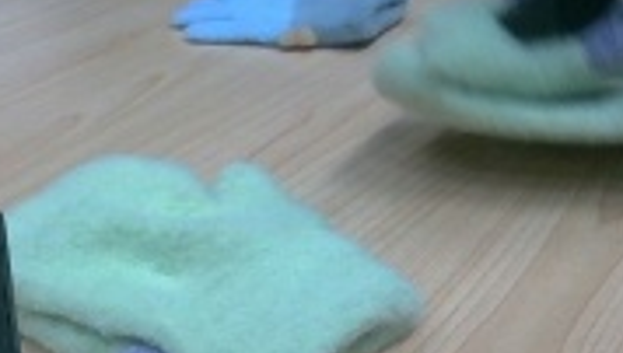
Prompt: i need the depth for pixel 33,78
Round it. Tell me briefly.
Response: Roughly 15 inches.

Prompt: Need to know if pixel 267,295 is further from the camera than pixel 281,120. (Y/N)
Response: N

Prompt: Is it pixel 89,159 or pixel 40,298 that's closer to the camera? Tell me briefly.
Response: The closer one is pixel 40,298.

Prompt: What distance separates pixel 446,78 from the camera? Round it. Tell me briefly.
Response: That's 9 inches.

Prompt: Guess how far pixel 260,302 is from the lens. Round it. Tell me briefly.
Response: 7 inches or so.

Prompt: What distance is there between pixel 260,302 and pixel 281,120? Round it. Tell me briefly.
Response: About 6 inches, straight-line.

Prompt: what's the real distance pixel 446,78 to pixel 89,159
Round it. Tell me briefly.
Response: Just about 6 inches.

